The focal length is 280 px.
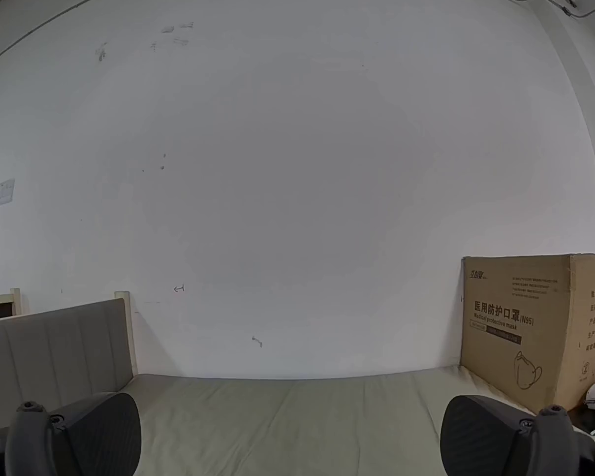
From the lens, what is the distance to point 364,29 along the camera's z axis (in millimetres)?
1246

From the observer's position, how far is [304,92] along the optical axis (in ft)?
3.94

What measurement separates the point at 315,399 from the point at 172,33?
1966 mm

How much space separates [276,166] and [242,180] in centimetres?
15.8

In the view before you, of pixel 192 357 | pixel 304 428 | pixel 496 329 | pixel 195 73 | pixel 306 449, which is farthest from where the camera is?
pixel 195 73

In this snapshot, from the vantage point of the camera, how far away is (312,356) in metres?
1.09

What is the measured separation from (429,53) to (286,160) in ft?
3.39

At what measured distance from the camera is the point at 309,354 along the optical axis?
1.09m

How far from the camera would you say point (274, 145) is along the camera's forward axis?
3.859 feet

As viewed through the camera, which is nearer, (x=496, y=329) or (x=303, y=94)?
(x=496, y=329)

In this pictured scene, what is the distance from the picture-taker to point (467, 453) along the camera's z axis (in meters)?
0.06

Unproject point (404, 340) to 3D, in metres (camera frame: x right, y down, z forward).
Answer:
(0.467, 0.436, 1.102)

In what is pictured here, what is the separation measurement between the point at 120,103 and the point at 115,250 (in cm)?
79.4

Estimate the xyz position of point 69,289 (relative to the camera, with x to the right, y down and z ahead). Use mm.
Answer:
(-1168, 235, 1105)

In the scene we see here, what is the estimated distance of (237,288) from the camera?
1120 millimetres

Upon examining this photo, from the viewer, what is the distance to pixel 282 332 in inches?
43.44

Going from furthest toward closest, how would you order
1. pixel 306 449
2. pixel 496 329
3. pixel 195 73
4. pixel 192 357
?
pixel 195 73, pixel 192 357, pixel 496 329, pixel 306 449

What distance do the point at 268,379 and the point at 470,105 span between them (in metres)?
1.66

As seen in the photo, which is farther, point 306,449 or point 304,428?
point 304,428

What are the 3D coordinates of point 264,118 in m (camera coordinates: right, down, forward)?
(-0.145, -0.538, 1.188)

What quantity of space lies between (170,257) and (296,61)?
43.37 inches

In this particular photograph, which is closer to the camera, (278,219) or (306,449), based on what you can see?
(306,449)

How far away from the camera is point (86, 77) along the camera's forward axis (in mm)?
1219
